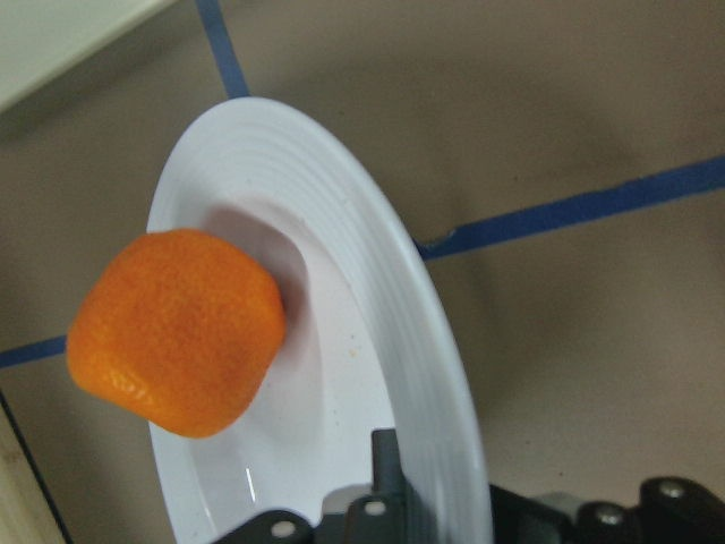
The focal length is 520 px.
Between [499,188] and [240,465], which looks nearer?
[499,188]

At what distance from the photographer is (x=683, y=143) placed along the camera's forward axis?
0.16m

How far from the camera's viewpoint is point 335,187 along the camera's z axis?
13.4 centimetres

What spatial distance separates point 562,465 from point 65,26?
0.28m

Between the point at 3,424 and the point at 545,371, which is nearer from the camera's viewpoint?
the point at 545,371

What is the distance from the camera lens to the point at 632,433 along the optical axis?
0.19 metres

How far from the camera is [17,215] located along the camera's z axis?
10.76 inches

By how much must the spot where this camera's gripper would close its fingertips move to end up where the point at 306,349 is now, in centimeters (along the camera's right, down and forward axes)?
(-3.6, -2.8, 4.9)

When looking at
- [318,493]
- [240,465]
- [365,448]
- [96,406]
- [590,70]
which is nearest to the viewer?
[590,70]

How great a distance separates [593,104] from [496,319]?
0.267 ft

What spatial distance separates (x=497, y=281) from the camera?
195 millimetres

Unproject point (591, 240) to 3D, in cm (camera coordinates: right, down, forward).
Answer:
(7.7, -1.0, 18.1)

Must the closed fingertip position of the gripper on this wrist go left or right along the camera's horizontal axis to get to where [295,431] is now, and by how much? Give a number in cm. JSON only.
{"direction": "left", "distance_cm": 4.2}

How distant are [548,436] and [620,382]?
35 mm

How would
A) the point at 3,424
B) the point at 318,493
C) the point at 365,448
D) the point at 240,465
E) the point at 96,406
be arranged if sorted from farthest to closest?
the point at 3,424, the point at 96,406, the point at 240,465, the point at 318,493, the point at 365,448

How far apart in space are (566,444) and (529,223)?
0.286ft

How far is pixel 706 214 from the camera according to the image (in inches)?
6.60

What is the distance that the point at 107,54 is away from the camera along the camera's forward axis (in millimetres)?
227

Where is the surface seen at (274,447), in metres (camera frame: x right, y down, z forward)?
(-0.041, 0.078, 0.227)

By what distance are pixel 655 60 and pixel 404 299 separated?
114 millimetres

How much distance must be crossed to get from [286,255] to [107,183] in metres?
0.11

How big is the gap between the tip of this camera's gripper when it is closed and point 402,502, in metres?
0.05

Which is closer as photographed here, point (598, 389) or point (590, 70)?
point (590, 70)

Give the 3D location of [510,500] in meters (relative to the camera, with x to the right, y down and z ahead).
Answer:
(0.031, 0.050, 0.113)

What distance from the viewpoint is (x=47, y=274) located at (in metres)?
0.28

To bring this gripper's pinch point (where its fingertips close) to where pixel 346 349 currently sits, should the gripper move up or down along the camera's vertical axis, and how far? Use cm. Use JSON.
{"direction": "up", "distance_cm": 3.0}

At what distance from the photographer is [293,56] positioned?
7.85 inches
